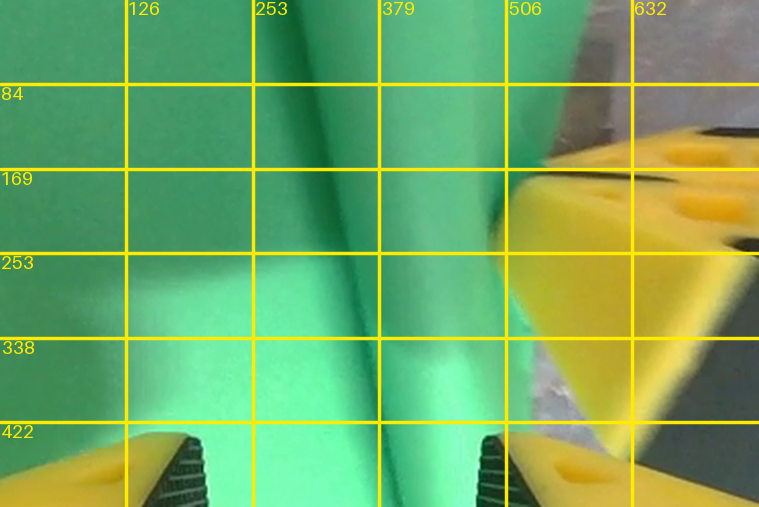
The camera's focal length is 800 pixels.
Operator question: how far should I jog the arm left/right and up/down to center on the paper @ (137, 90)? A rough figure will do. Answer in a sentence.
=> In the plane perpendicular to the gripper's axis, the tool must move to align with the paper @ (137, 90) by 2 centimetres left and 4 centimetres up.
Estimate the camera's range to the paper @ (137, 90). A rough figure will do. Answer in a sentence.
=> From where the picture was taken, the paper @ (137, 90) is about 9 centimetres away.
